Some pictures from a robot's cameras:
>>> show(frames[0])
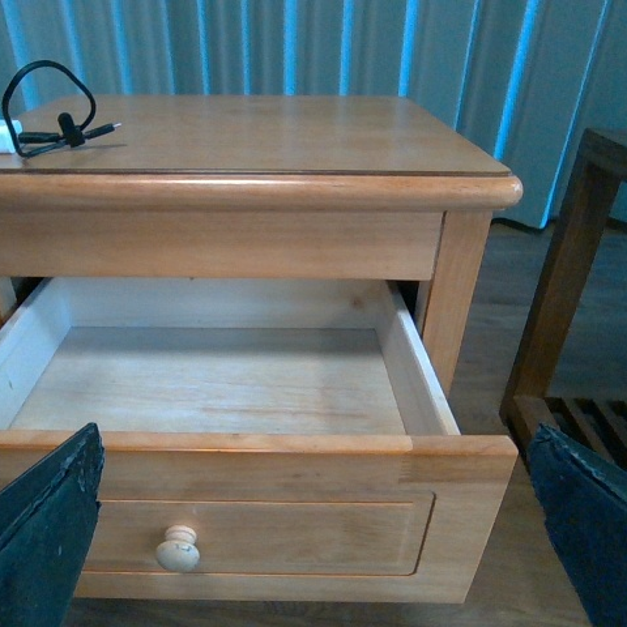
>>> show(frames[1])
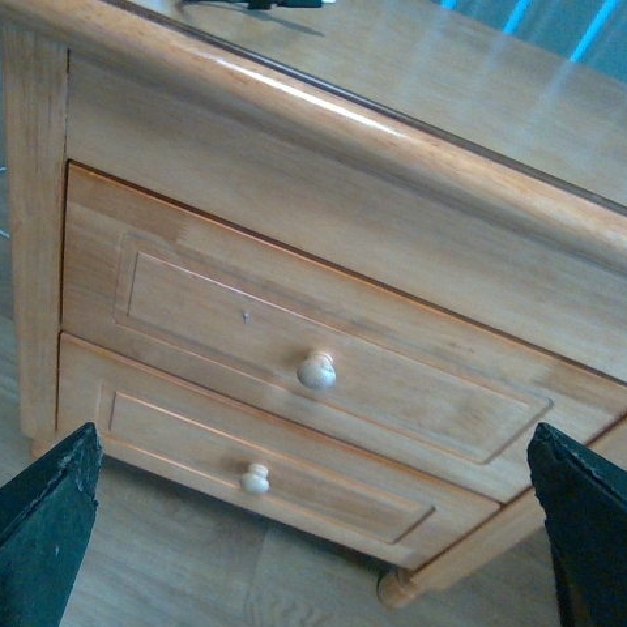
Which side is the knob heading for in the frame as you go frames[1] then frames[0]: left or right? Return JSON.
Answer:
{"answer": "left"}
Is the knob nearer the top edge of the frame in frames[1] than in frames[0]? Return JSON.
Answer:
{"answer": "yes"}
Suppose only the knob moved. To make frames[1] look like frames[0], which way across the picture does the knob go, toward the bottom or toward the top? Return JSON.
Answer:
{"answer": "toward the bottom"}
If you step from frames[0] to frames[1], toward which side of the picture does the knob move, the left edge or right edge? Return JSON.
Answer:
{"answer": "right edge"}
